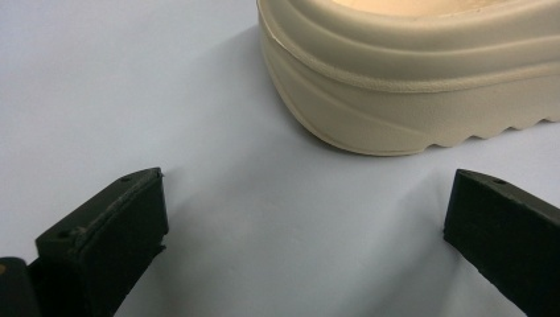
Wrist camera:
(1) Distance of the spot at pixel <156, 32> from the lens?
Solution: around 5.5in
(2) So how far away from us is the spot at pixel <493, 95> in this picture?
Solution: around 3.4in
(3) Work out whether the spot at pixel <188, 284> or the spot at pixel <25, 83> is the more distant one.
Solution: the spot at pixel <25, 83>
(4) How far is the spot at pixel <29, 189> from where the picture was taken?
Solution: around 4.2in
